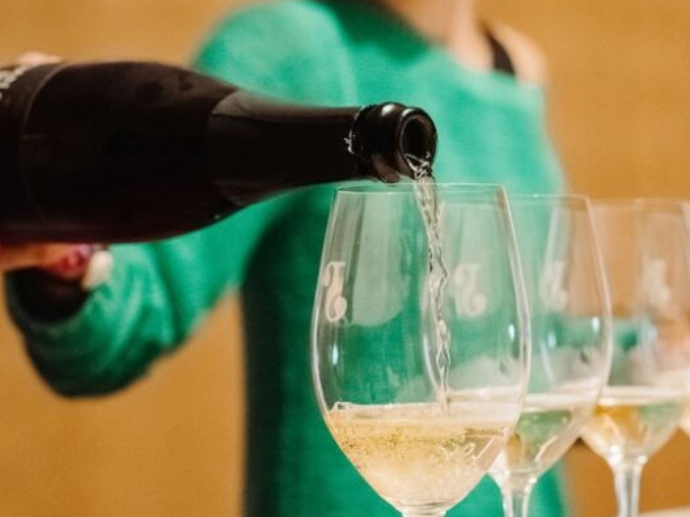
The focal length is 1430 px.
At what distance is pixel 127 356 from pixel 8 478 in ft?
2.66

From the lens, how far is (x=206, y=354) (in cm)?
234

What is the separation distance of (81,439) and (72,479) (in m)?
0.06

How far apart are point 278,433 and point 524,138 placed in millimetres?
535

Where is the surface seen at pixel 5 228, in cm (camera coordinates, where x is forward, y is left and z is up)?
(105, 24, 2)

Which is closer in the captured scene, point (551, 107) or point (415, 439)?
point (415, 439)

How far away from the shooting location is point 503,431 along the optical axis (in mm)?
716

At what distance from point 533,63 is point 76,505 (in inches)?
40.8

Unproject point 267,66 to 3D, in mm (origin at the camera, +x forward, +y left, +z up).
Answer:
(1785, 95, 238)

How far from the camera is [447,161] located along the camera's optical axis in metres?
1.86

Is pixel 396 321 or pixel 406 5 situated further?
pixel 406 5

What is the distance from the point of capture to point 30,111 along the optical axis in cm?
104

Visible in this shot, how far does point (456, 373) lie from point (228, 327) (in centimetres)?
169

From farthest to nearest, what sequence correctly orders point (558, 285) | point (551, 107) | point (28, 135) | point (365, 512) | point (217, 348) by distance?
point (551, 107) → point (217, 348) → point (365, 512) → point (28, 135) → point (558, 285)

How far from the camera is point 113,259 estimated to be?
1.34 meters

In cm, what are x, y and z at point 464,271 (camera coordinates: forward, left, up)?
(71, -6, -1)

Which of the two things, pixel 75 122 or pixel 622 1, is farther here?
pixel 622 1

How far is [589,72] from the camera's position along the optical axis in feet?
9.81

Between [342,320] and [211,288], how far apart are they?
3.10ft

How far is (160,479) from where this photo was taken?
90.7 inches

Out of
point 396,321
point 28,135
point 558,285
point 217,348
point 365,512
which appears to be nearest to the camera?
point 396,321

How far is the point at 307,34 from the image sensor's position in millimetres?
1849

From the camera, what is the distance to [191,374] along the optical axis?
2.32 m
